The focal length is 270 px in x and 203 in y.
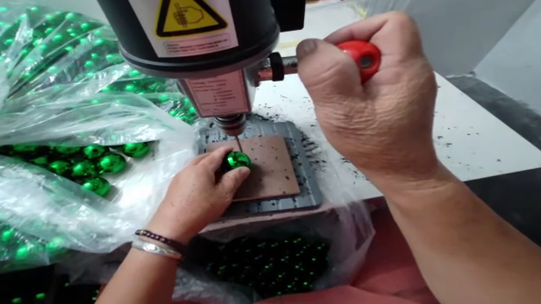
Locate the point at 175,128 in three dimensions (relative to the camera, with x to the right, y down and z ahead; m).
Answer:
(-0.118, -0.038, 0.330)

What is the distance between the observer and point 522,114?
127.2 cm

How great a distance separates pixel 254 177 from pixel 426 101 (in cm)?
25.1

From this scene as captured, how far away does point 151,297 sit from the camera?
23.5 cm

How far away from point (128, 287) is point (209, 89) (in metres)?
0.21

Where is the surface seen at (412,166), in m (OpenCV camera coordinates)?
(0.072, 0.008, 0.150)

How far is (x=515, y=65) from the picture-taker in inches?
48.41

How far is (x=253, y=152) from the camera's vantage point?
1.235 feet

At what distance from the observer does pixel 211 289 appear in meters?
0.44

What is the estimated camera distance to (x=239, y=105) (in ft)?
0.67

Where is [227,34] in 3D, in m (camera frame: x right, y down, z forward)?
(-0.019, -0.070, 0.113)

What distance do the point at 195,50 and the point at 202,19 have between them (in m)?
0.02

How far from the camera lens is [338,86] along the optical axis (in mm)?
122

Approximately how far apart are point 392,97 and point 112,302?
0.27 meters

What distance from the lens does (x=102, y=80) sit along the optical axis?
1.264ft

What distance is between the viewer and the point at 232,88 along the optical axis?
0.593 ft
